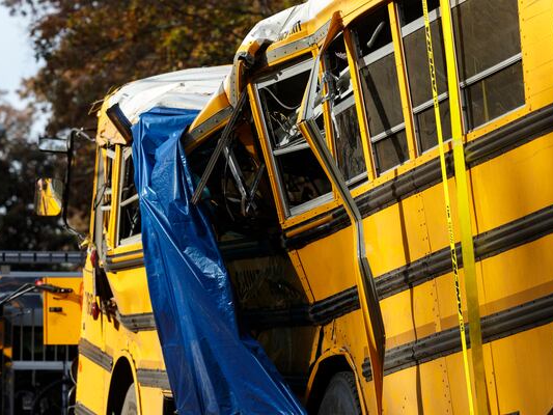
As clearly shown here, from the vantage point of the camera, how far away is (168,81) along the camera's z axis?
622 inches

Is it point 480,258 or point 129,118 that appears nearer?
point 480,258

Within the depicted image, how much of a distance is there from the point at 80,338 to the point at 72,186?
28099 millimetres

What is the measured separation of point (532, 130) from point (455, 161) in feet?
1.88

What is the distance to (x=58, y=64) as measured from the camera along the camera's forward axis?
41098 millimetres

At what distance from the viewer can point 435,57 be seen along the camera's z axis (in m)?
9.29

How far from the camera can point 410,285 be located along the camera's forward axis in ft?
31.2

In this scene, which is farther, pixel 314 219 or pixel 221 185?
pixel 221 185

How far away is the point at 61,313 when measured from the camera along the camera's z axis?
67.7ft

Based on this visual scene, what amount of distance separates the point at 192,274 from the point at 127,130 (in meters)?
2.49

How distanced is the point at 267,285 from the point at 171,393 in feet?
4.32

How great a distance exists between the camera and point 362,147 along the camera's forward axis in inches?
408

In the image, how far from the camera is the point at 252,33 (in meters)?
11.8

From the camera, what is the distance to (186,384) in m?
12.4

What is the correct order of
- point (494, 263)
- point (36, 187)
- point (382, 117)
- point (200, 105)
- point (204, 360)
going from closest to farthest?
point (494, 263) → point (382, 117) → point (204, 360) → point (200, 105) → point (36, 187)

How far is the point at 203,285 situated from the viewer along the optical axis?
40.1 feet

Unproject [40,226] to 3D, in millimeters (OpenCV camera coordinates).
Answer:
(-7313, 596, 67306)

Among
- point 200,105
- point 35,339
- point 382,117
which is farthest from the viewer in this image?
point 35,339

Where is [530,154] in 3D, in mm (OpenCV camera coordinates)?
(964, -203, 8232)

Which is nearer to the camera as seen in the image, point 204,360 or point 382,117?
point 382,117

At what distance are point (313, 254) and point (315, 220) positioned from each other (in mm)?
216

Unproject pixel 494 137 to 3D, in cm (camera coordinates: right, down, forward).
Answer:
(86, -28, 855)

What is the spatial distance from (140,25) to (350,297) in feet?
90.9
